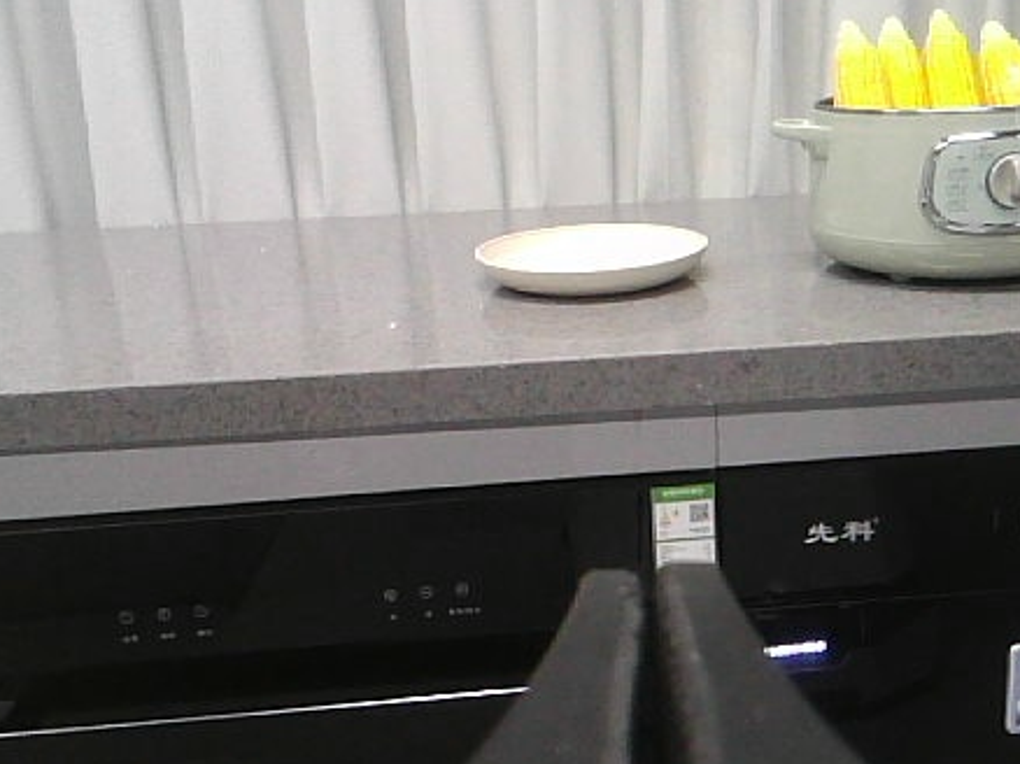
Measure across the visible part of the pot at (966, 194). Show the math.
Physical size ≈ 12.1 cm
Opposite edges: (961, 111), (971, 276)
Apparent size = sqrt((971 - 961)^2 + (276 - 111)^2) = 165 px
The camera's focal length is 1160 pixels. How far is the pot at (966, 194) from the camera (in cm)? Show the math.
Depth = focal length * physical size / apparent size = 1160 * 12.1 / 165 = 85.1 cm
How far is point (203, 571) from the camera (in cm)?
77.8
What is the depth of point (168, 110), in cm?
133.4
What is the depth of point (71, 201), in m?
1.348
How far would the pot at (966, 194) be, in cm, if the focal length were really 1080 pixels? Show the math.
Depth = focal length * physical size / apparent size = 1080 * 12.1 / 165 = 79.2 cm
